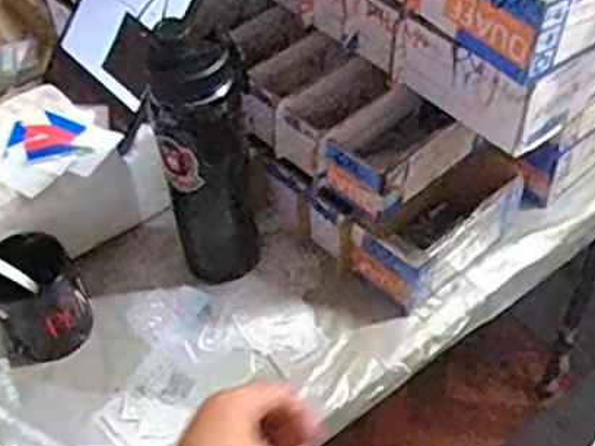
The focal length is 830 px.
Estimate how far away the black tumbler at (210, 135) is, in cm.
76.4
